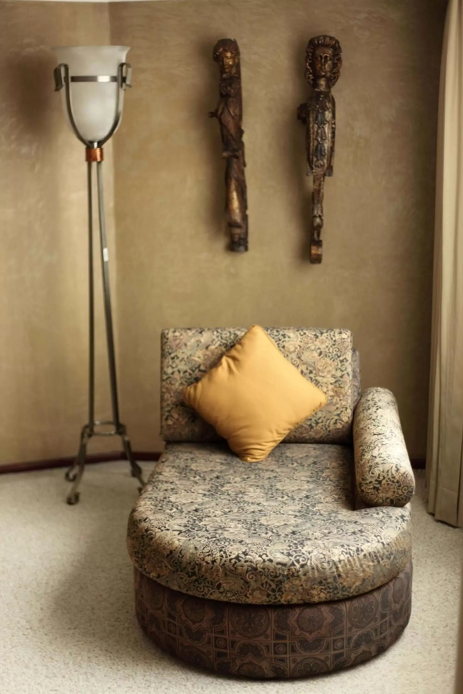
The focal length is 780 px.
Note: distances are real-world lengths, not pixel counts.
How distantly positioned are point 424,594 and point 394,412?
0.67 meters

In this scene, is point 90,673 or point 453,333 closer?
point 90,673

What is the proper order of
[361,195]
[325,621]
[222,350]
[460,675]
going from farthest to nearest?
[361,195] → [222,350] → [325,621] → [460,675]

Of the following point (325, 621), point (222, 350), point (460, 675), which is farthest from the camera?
point (222, 350)

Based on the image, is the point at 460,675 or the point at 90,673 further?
the point at 90,673

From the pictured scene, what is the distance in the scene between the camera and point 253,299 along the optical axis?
12.8 feet

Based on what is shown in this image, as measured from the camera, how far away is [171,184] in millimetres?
3842

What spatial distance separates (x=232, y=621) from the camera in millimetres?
2225

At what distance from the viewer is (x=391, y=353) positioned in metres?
3.88

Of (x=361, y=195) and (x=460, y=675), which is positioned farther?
(x=361, y=195)

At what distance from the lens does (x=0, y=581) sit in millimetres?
2906

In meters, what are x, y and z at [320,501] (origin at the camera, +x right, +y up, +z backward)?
(0.29, -0.51, -2.59)

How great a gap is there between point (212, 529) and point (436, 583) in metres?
0.99

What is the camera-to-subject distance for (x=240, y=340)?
3.11m

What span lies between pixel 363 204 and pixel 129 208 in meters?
1.15

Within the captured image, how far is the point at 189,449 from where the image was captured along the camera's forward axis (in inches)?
120

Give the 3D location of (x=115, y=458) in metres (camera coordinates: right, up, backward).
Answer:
(-0.61, -0.59, -4.14)

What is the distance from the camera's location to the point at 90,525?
11.1 ft

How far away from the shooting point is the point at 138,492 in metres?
3.73

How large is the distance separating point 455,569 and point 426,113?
6.73ft

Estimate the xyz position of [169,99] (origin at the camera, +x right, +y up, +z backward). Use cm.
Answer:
(-30, 120, -377)

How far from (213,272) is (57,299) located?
792 mm

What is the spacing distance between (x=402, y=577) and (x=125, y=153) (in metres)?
2.45
